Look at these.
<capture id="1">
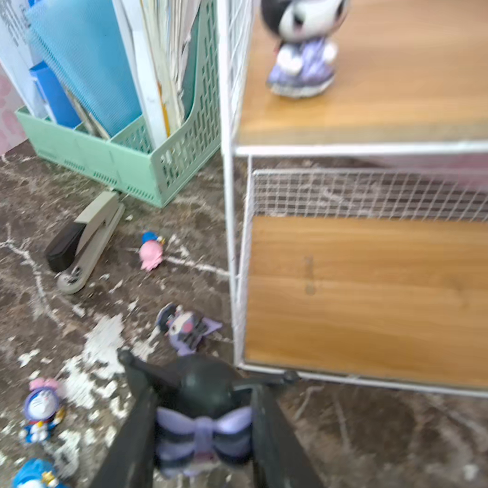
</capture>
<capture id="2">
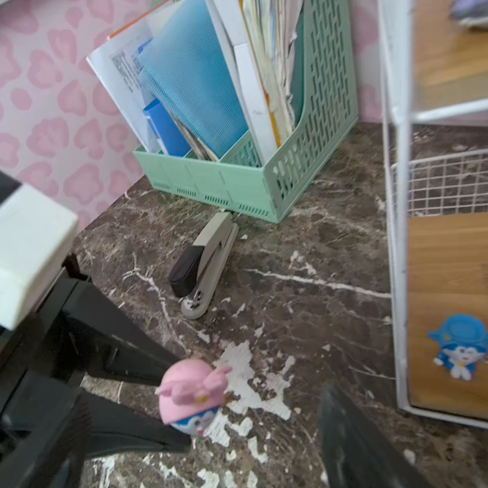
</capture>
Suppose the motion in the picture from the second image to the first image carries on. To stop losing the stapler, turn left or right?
Left

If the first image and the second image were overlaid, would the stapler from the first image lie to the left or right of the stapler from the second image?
Left

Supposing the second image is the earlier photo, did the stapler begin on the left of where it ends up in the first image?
No

